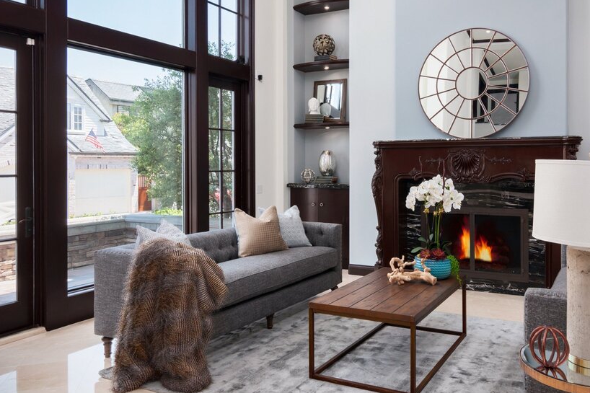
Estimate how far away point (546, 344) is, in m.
1.785
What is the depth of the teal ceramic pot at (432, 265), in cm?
344.1
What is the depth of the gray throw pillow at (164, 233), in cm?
327.0
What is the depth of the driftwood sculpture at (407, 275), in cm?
332.6
